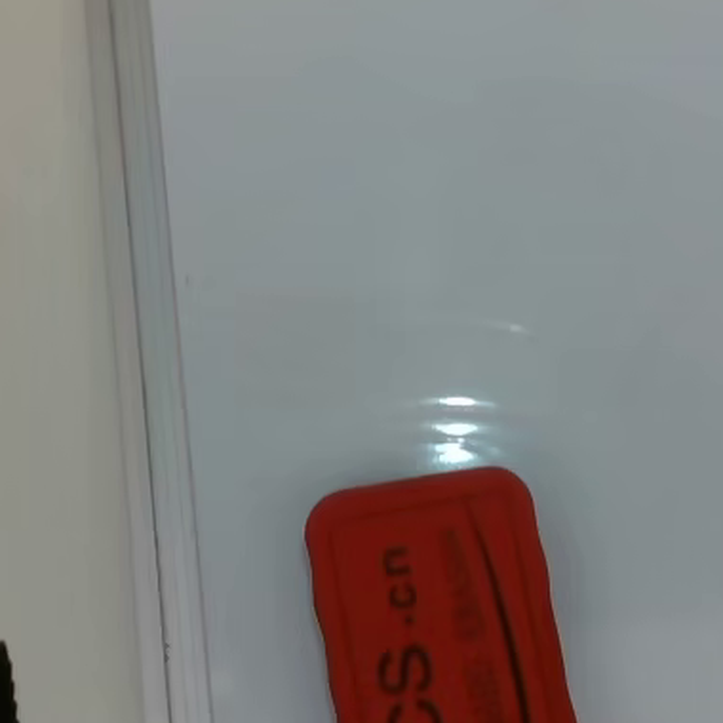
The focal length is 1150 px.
* **claw tip to the whiteboard seen at (545,206) distance:** 20.1cm
* **the eraser seen at (451,663) side relative to gripper (left/right):** right
* **the eraser seen at (451,663) forward offset from the jaw tips along the tool axis:** 11.7cm
